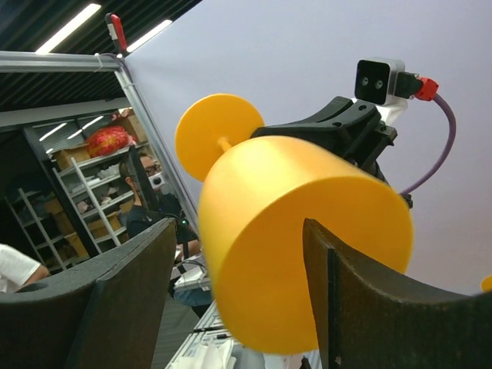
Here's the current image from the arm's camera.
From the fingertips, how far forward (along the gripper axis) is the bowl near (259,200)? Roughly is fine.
1 cm

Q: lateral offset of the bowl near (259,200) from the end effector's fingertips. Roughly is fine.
1 cm to the right

